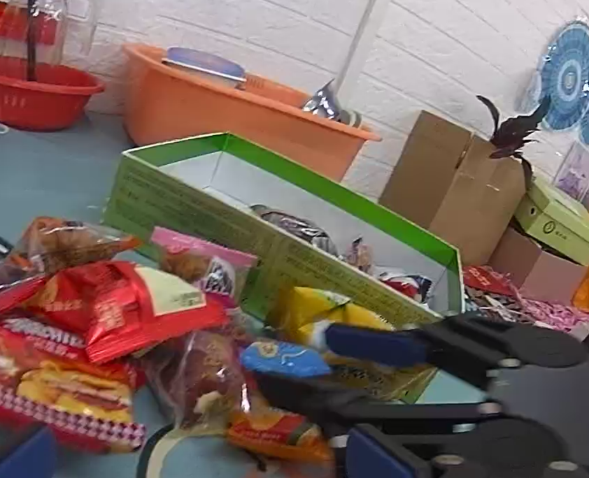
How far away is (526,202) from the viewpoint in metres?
1.067

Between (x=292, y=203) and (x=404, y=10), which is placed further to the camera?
(x=404, y=10)

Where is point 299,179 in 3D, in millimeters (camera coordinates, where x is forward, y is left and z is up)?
(543, -6, 62)

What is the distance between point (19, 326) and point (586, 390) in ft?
0.826

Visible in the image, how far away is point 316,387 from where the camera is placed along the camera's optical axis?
0.703 feet

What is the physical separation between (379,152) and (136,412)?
0.854m

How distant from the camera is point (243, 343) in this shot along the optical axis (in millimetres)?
271

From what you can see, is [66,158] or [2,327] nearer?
[2,327]

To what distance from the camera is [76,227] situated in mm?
283

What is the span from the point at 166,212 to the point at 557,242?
1.003 metres

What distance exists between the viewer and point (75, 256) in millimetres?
280

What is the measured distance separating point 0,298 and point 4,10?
1.741 feet

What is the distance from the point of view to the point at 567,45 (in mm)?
1124

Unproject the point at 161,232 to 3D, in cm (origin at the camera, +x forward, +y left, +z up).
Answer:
(30.7, 7.9, 0.5)

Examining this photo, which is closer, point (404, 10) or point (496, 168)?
point (404, 10)

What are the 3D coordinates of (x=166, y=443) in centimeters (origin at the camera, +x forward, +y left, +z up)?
(23.0, 6.0, -9.8)

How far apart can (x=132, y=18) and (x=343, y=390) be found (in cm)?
64.8

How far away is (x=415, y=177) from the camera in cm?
100.6

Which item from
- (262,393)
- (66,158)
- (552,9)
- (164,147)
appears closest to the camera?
(262,393)

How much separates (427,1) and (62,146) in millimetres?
712

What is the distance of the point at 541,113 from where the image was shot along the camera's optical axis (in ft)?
3.069

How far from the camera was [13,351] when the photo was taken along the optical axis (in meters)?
0.184

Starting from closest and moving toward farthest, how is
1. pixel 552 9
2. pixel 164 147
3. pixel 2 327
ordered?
pixel 2 327
pixel 164 147
pixel 552 9
